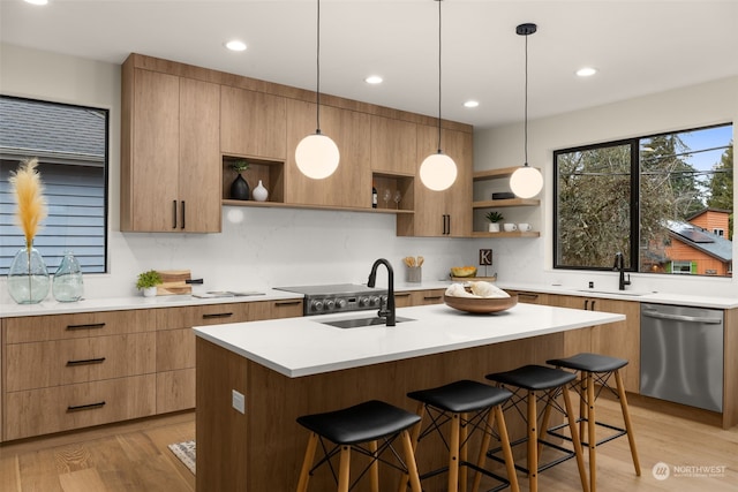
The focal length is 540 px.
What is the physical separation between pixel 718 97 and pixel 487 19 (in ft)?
7.88

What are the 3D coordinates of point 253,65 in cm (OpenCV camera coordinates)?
(-90, -140, 417)

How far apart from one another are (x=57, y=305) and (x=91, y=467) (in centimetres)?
110

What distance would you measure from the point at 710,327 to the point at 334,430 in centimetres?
329

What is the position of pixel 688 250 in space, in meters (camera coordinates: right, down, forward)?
(2.80, 0.04, 4.72)

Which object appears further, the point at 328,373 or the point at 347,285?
the point at 347,285

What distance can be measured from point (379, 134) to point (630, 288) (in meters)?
2.77

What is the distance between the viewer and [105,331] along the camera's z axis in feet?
11.8

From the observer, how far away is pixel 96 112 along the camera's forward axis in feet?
13.7

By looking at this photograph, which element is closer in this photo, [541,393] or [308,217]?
[541,393]

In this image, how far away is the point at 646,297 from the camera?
4309 mm

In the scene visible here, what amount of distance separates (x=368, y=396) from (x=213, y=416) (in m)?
0.71

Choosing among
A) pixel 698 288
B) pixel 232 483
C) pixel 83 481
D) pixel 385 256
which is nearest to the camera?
pixel 232 483

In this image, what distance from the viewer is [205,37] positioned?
363cm

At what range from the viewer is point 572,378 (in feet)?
9.08

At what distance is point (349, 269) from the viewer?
5512 mm

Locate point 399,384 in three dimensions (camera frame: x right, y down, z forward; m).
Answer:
(0.15, 0.69, 2.67)

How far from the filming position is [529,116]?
5.73 meters

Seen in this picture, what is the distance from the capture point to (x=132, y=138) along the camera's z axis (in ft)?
12.9

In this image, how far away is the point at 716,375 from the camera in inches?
153

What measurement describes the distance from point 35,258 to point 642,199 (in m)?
5.06

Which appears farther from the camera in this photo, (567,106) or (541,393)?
(567,106)

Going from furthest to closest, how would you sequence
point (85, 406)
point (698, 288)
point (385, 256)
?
point (385, 256)
point (698, 288)
point (85, 406)
